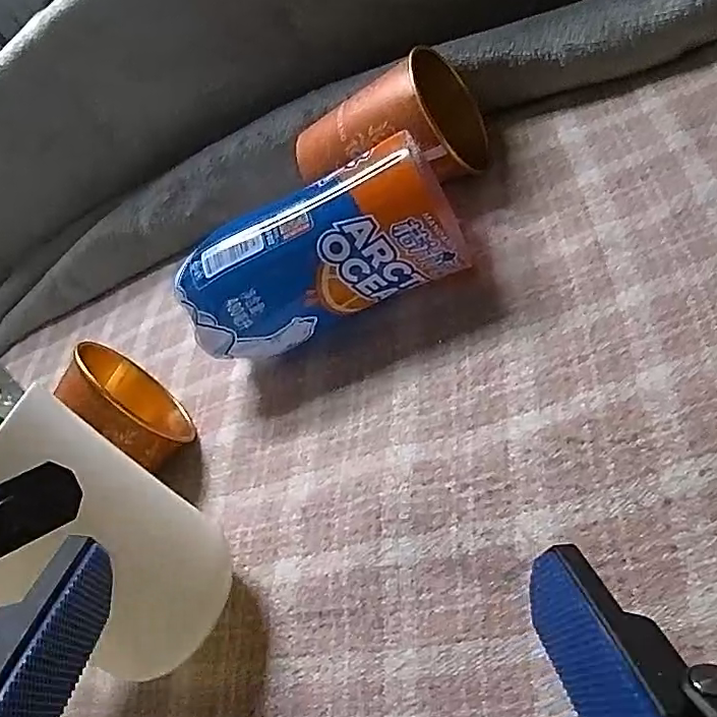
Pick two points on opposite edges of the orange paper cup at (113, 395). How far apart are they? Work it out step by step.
True size ≈ 6.5 cm
Endpoints: (70, 360), (179, 447)
Size in the image = √((179 - 70)² + (447 - 360)²) = 139 px
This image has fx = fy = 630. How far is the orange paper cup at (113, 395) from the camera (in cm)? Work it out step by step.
Depth = focal length · true size / size in the image = 630 · 6.5 / 139 = 29.5 cm
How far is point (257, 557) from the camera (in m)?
0.243
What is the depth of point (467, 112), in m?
0.311
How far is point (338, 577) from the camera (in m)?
0.216
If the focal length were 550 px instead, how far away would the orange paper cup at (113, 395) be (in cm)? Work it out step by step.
Depth = focal length · true size / size in the image = 550 · 6.5 / 139 = 25.7 cm
